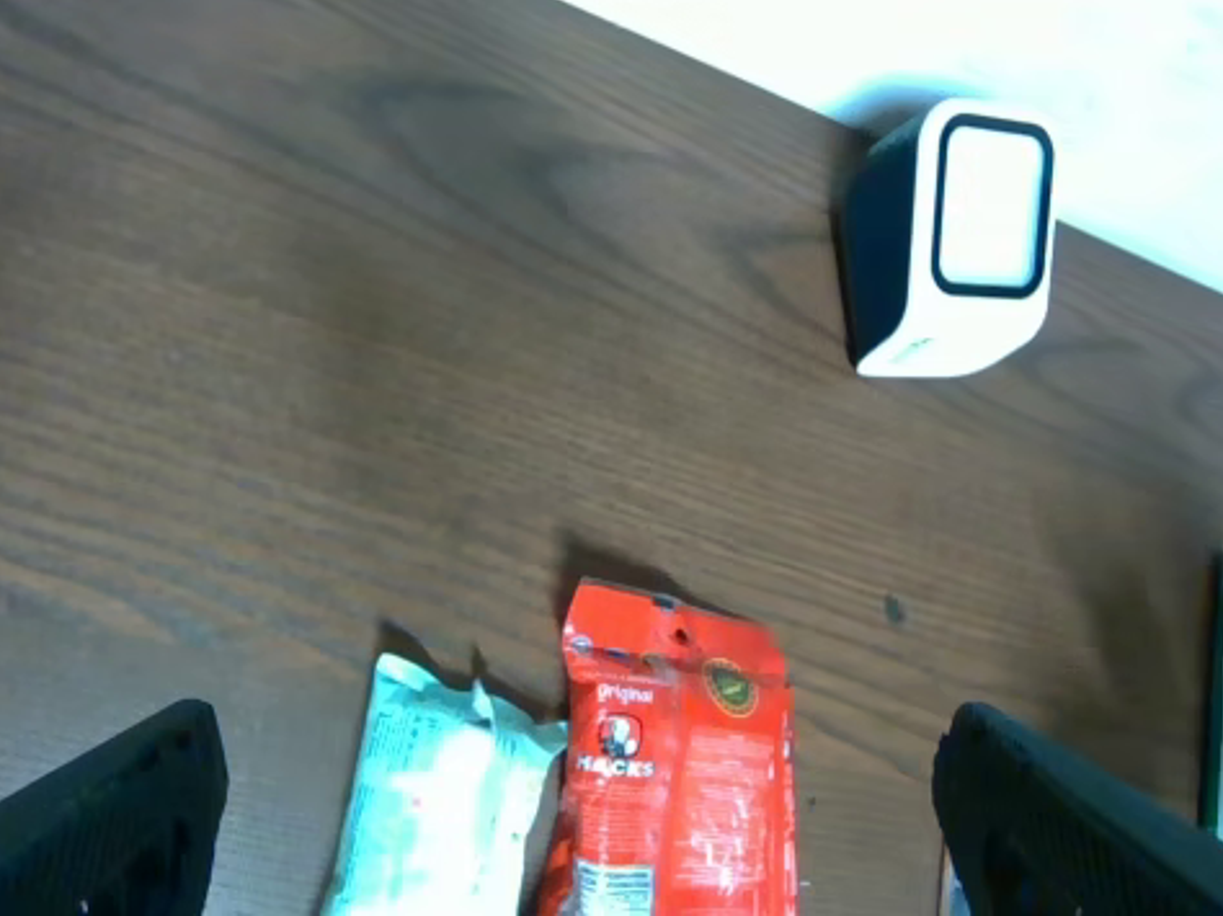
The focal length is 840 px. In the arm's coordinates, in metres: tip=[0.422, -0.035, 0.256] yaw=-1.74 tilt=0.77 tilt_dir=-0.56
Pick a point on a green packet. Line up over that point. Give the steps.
Green packet: at (455, 759)
Where the gripper would land: (338, 684)
Offset right in the picture ≈ 0.042 m
Offset up in the picture ≈ -0.026 m
Picture right, in the arm's axes = (cos(yaw), sin(yaw)) = (cos(-1.74), sin(-1.74)) = (-0.168, -0.986)
Picture up, in the arm's axes = (-sin(yaw), cos(yaw)) = (0.986, -0.168)
Move = offset right · picture right + offset up · picture up = 0.042 · (-0.168, -0.986) + (-0.026) · (0.986, -0.168) = (-0.033, -0.037) m
Goal = tip + move = (0.422, -0.035) + (-0.033, -0.037) = (0.389, -0.072) m
Length of the move = √((-0.033)² + (-0.037)²) = 0.050 m
Lined up to begin with (within 0.02 m)? 0.050 ≥ 0.02, so no
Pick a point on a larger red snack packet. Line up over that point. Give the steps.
Larger red snack packet: at (674, 839)
Where the gripper would land: (338, 684)
Offset right in the picture ≈ 0.131 m
Offset up in the picture ≈ -0.058 m
Picture right, in the arm's axes = (cos(yaw), sin(yaw)) = (cos(-1.74), sin(-1.74)) = (-0.168, -0.986)
Picture up, in the arm's axes = (-sin(yaw), cos(yaw)) = (0.986, -0.168)
Move = offset right · picture right + offset up · picture up = 0.131 · (-0.168, -0.986) + (-0.058) · (0.986, -0.168) = (-0.079, -0.119) m
Goal = tip + move = (0.422, -0.035) + (-0.079, -0.119) = (0.343, -0.154) m
Length of the move = √((-0.079)² + (-0.119)²) = 0.143 m
Lined up to begin with (within 0.02 m)? 0.143 ≥ 0.02, so no
